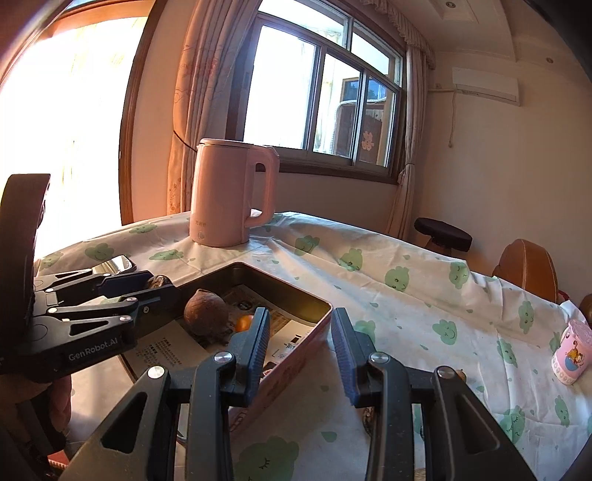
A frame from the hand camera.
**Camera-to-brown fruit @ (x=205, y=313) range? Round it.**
around 21 centimeters

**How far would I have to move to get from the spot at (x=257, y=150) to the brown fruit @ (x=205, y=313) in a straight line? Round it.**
around 32 centimeters

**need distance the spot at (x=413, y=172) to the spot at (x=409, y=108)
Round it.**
around 68 centimeters

